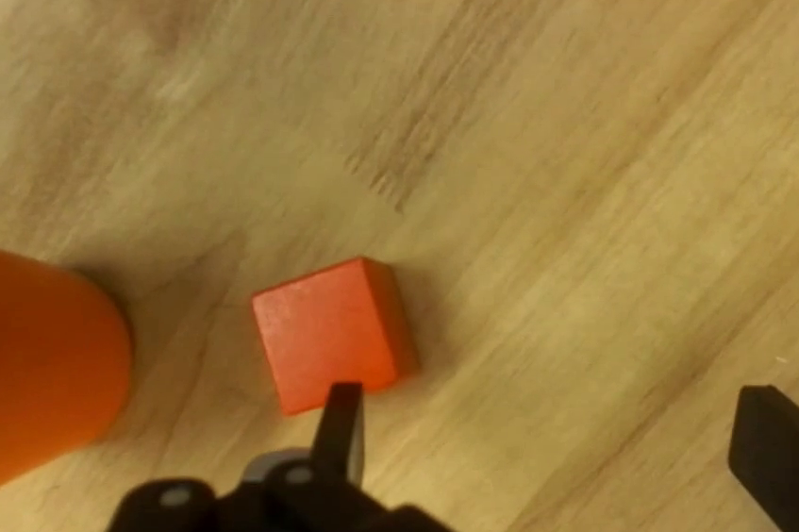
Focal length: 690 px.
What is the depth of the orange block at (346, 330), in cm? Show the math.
Real size ≈ 3.7 cm
Opposite edges: (266, 354), (403, 313)
Size in pixels = sqrt((403 - 266)^2 + (354 - 313)^2) = 143 px
Distance = focal length * real size / size in pixels = 690 * 3.7 / 143 = 17.9 cm
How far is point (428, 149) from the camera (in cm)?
19.4
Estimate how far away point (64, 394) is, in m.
0.173
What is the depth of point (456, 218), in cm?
19.3
